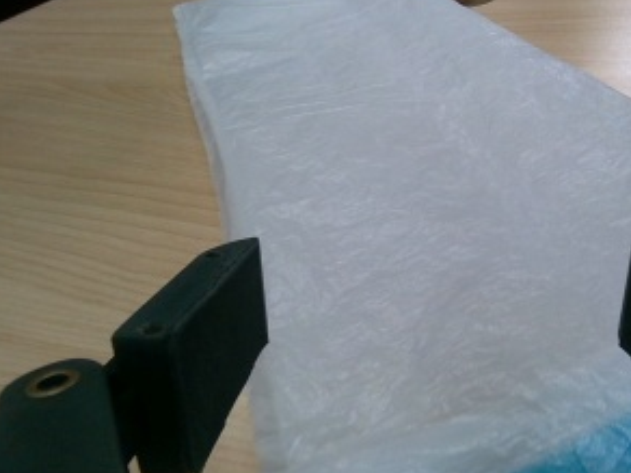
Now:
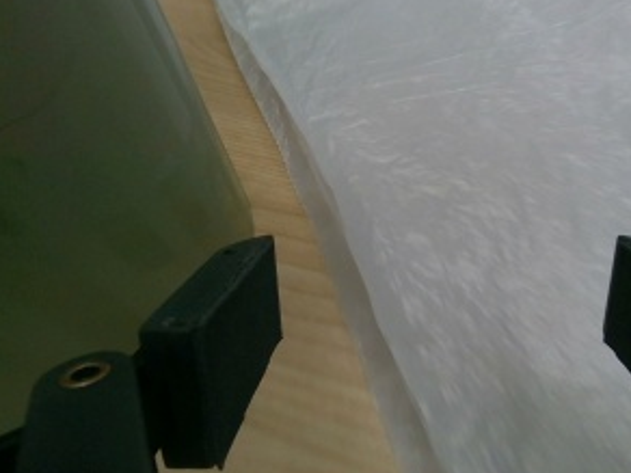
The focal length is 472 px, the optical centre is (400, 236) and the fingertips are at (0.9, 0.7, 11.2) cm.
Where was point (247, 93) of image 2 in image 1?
[193, 121]
